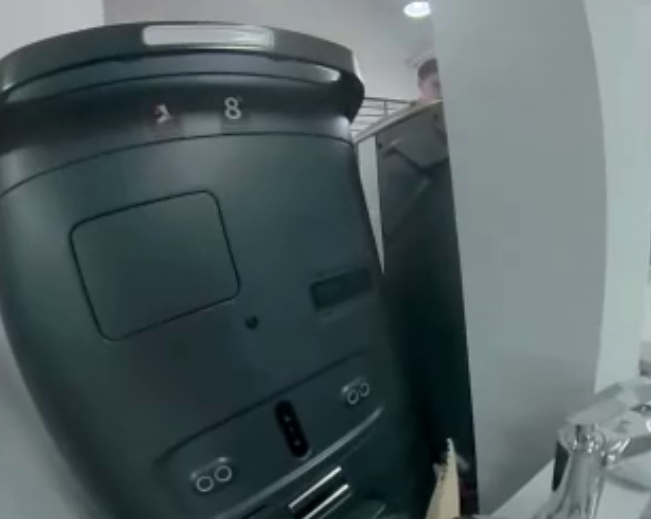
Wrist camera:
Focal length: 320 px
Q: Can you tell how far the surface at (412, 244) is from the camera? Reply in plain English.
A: It's 80.7 centimeters away.
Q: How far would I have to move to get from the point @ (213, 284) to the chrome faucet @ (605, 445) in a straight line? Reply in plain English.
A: Straight line: 41.3 centimeters.
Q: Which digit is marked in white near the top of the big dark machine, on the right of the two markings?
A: 8
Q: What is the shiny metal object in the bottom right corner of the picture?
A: A chrome faucet
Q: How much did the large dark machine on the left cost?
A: I can't tell its price from the photo.
